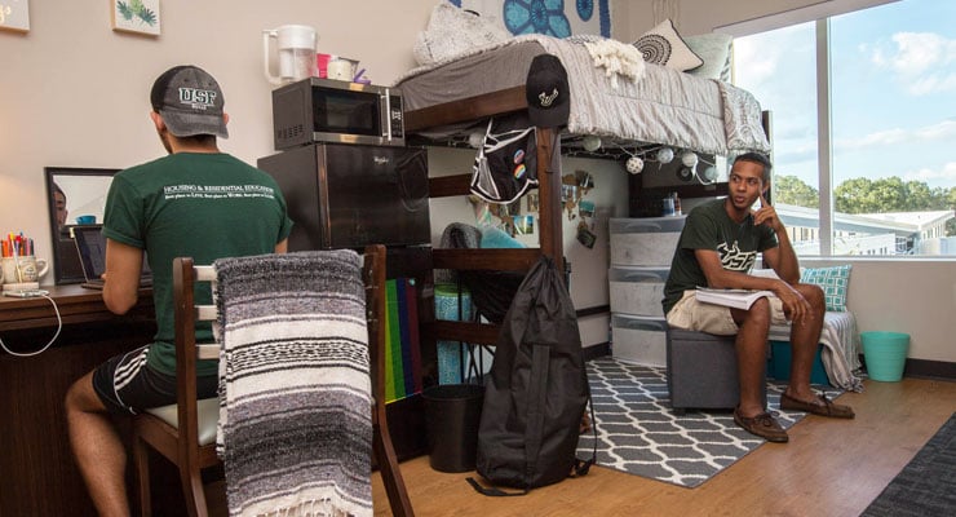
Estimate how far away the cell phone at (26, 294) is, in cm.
188.5
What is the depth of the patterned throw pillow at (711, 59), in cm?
393.2
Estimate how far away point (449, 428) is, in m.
2.576
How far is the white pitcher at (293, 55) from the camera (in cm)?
271.9
